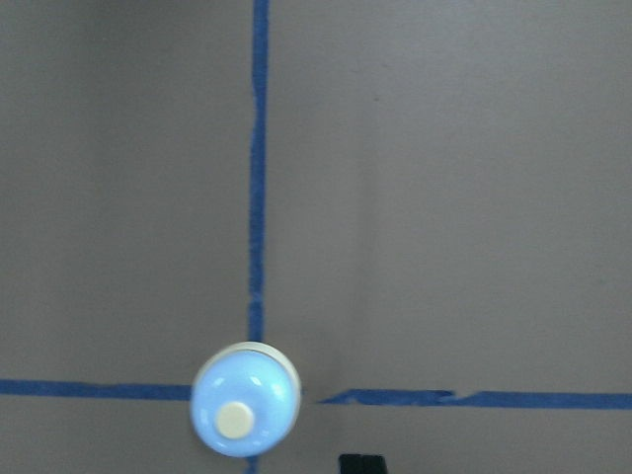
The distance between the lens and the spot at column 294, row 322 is 28.7 cm.
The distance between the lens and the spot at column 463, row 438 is 28.3 cm.
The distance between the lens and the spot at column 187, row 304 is 28.9 cm.
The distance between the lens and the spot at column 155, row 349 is 28.9 cm.
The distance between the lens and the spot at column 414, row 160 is 28.7 cm.
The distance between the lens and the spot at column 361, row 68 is 28.8 cm.
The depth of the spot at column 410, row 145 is 28.7 cm.
